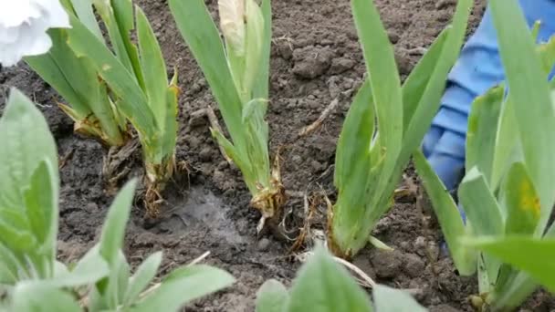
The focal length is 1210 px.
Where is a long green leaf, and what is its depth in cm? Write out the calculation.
Location: (115, 78)
Endpoints: (72, 22), (155, 132)
Size in the image = √((155 − 72)² + (132 − 22)²) = 138 px
Physical size ≈ 12.4 cm
Depth = focal length × physical size / size in the image = 1210 × 12.4 / 138 = 108.7 cm
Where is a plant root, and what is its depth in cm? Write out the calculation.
Location: (272, 203)
Endpoints: (274, 234), (277, 152)
Size in the image = √((277 − 274)² + (234 − 152)²) = 82 px
Physical size ≈ 7.6 cm
Depth = focal length × physical size / size in the image = 1210 × 7.6 / 82 = 112.1 cm
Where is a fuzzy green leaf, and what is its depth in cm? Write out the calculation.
Location: (117, 223)
Endpoints: (106, 260), (130, 181)
Size in the image = √((130 − 106)² + (260 − 181)²) = 83 px
Physical size ≈ 5.7 cm
Depth = focal length × physical size / size in the image = 1210 × 5.7 / 83 = 83.1 cm
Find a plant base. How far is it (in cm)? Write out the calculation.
Location: (156, 185)
Endpoints: (148, 218), (172, 155)
Size in the image = √((172 − 148)² + (218 − 155)²) = 67 px
Physical size ≈ 6.6 cm
Depth = focal length × physical size / size in the image = 1210 × 6.6 / 67 = 119.2 cm
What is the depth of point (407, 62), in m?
1.309
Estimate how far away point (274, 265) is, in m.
1.104
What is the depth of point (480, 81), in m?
1.225
